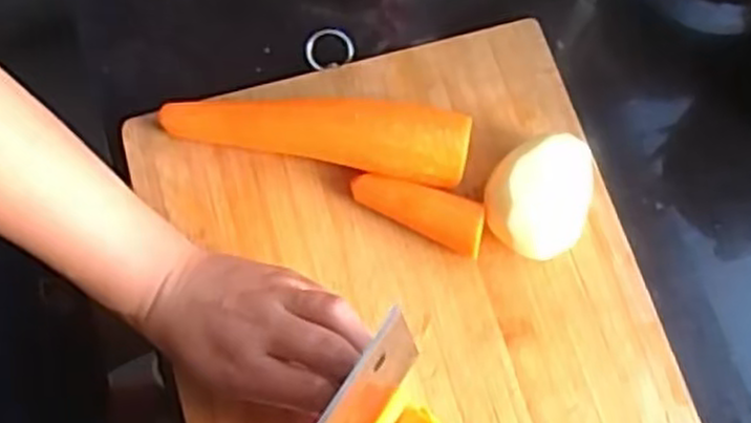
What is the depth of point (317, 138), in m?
0.45
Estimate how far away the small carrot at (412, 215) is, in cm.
46.9
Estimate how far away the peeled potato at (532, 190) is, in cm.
46.6
